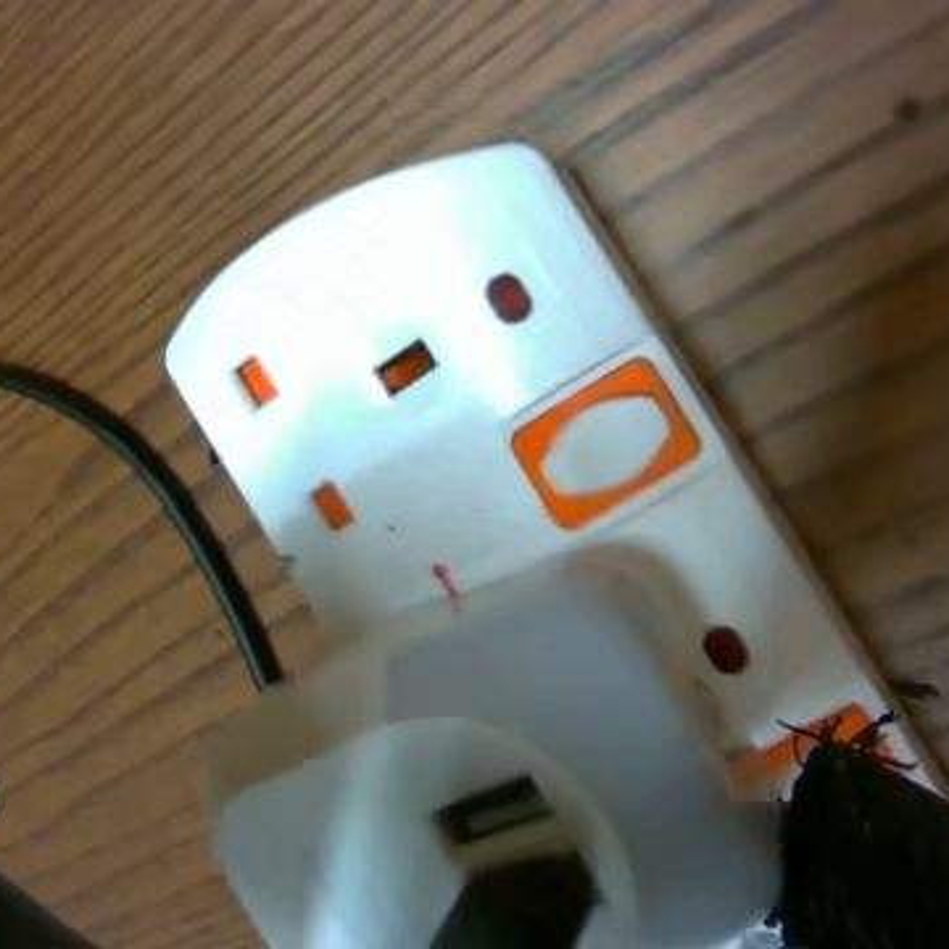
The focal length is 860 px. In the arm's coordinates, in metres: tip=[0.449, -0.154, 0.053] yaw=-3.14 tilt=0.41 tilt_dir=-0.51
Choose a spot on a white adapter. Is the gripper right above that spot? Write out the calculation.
White adapter: at (465, 765)
Where the gripper would land: (380, 780)
Error right in the picture ≈ 0.009 m
Error up in the picture ≈ 0.005 m
Picture right, in the arm's axes = (cos(yaw), sin(yaw)) = (cos(-3.14), sin(-3.14)) = (-1.000, -0.002)
Picture up, in the arm's axes = (-sin(yaw), cos(yaw)) = (0.002, -1.000)
Move = error right · picture right + error up · picture up = 0.009 · (-1.000, -0.002) + 0.005 · (0.002, -1.000) = (-0.009, -0.005) m
Goal = tip + move = (0.449, -0.154) + (-0.009, -0.005) = (0.440, -0.159) m
Length of the move = √((-0.009)² + (-0.005)²) = 0.010 m
Lined up (within 0.02 m)? 0.010 < 0.02, so yes
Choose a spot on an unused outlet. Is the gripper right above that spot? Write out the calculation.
Unused outlet: at (402, 370)
Where the gripper would land: (380, 780)
Error right in the picture ≈ -0.011 m (as if seen from straight overhead; perspective puts the point's pixel right of the landing spot)
Error up in the picture ≈ 0.042 m
Picture right, in the arm's axes = (cos(yaw), sin(yaw)) = (cos(-3.14), sin(-3.14)) = (-1.000, -0.002)
Picture up, in the arm's axes = (-sin(yaw), cos(yaw)) = (0.002, -1.000)
Move = error right · picture right + error up · picture up = -0.011 · (-1.000, -0.002) + 0.042 · (0.002, -1.000) = (0.011, -0.042) m
Goal = tip + move = (0.449, -0.154) + (0.011, -0.042) = (0.460, -0.196) m
Length of the move = √(0.011² + (-0.042)²) = 0.043 m
Lined up (within 0.02 m)? 0.043 ≥ 0.02, so no
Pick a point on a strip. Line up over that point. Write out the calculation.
Strip: at (388, 291)
Where the gripper would land: (380, 780)
Error right in the picture ≈ -0.013 m
Error up in the picture ≈ 0.053 m
Picture right, in the arm's axes = (cos(yaw), sin(yaw)) = (cos(-3.14), sin(-3.14)) = (-1.000, -0.002)
Picture up, in the arm's axes = (-sin(yaw), cos(yaw)) = (0.002, -1.000)
Move = error right · picture right + error up · picture up = -0.013 · (-1.000, -0.002) + 0.053 · (0.002, -1.000) = (0.013, -0.053) m
Goal = tip + move = (0.449, -0.154) + (0.013, -0.053) = (0.462, -0.207) m
Length of the move = √(0.013² + (-0.053)²) = 0.055 m
Lined up to begin with (within 0.02 m)? 0.055 ≥ 0.02, so no
